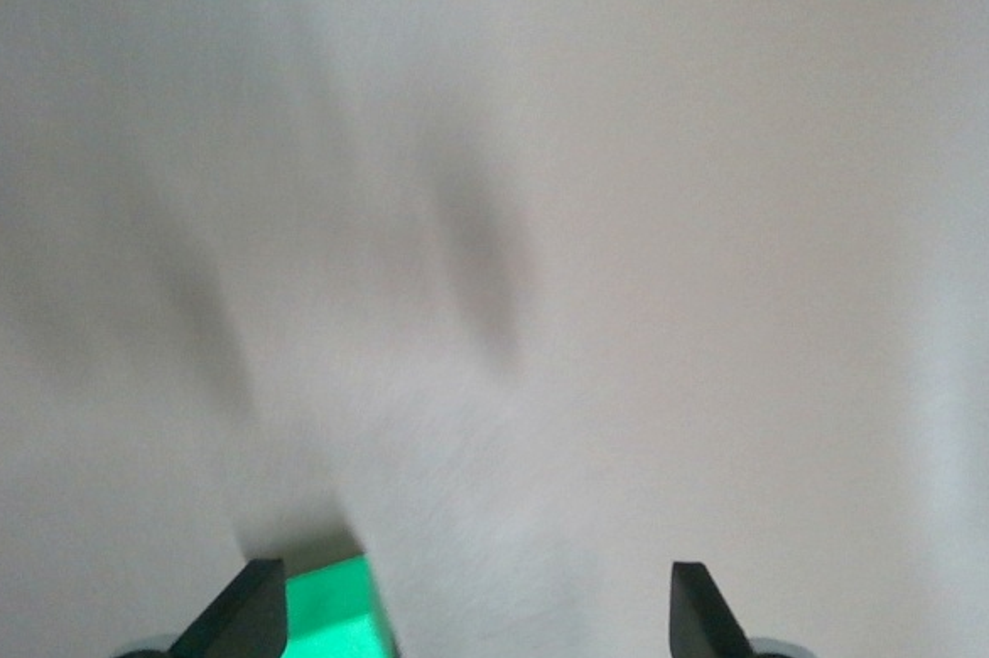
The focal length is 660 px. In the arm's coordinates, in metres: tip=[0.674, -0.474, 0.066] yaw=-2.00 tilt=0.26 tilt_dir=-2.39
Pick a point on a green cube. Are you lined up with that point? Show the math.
Green cube: pixel (331, 645)
Spot straight below the gripper: (444, 496)
Offset right in the picture ≈ -0.040 m
Offset up in the picture ≈ -0.032 m
Picture right, in the arm's axes = (cos(yaw), sin(yaw)) = (cos(-2.00), sin(-2.00)) = (-0.416, -0.909)
Picture up, in the arm's axes = (-sin(yaw), cos(yaw)) = (0.909, -0.416)
Move = offset right × picture right + offset up × picture up = -0.040 × (-0.416, -0.909) + (-0.032) × (0.909, -0.416) = (-0.012, 0.050) m
Target = tip + move = (0.674, -0.474) + (-0.012, 0.050) = (0.662, -0.424) m
Distance to move = √((-0.012)² + 0.050²) = 0.051 m
Lined up (within 0.02 m)? 0.051 ≥ 0.02, so no
